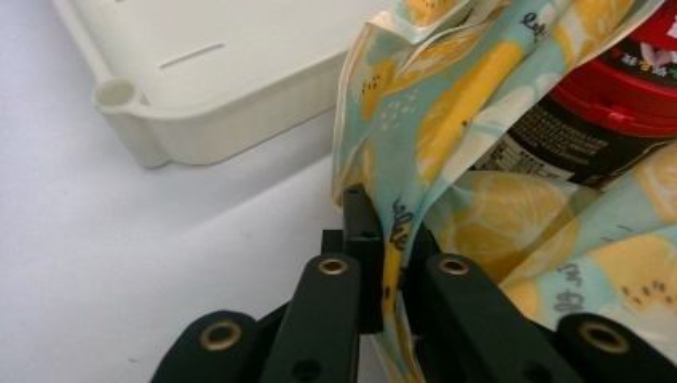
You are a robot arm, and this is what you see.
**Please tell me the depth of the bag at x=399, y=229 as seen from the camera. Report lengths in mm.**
77 mm.

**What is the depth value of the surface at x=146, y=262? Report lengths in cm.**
13.0 cm.

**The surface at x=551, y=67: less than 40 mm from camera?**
No.

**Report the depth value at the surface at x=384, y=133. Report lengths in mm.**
90 mm.

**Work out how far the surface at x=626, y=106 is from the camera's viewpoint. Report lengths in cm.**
10.2 cm.

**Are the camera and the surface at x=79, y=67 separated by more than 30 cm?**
No.

